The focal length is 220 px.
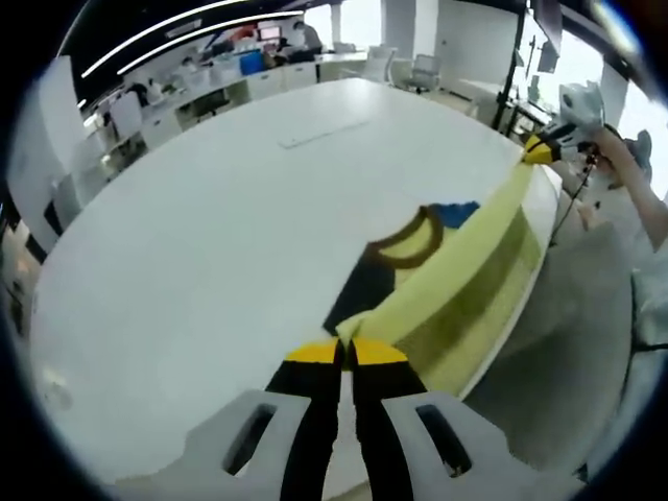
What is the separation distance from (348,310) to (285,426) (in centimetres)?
20.5

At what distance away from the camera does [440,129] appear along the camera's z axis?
1.868 ft

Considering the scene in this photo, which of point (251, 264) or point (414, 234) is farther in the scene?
point (414, 234)

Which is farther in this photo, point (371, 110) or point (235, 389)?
point (371, 110)

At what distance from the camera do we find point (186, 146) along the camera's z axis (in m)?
0.576

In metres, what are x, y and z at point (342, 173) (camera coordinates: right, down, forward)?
(0.000, -0.140, 0.413)

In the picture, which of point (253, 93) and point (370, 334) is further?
point (253, 93)

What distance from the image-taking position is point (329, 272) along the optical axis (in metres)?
0.284

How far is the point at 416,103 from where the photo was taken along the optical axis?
73.5 cm

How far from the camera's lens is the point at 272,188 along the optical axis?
1.288ft

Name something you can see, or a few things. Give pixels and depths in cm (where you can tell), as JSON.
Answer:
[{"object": "white table", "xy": [209, 240], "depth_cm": 32.0}, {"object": "brown collar", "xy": [402, 238], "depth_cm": 31.3}, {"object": "floor", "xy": [564, 344]}, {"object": "yellow garment", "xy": [459, 277], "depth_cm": 15.4}]

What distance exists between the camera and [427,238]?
311mm

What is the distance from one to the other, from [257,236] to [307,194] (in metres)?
0.116

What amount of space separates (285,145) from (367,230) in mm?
332

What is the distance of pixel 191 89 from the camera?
131.4 cm

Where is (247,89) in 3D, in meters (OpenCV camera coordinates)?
(-0.953, -1.576, 1.660)

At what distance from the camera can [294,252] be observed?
0.304m

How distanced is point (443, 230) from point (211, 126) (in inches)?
34.38
